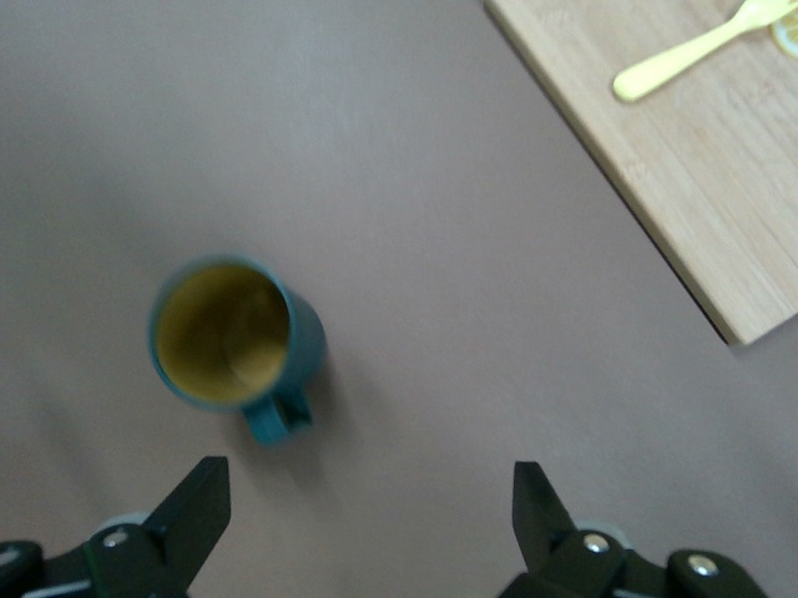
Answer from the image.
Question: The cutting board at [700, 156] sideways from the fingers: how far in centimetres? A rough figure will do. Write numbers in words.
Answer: Right twenty-three centimetres

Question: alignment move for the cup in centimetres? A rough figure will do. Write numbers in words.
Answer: Left eleven centimetres and up two centimetres

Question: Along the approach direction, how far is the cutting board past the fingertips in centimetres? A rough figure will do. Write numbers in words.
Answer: Twenty centimetres

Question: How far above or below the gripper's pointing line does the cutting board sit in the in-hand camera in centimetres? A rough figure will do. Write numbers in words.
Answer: Up fifteen centimetres

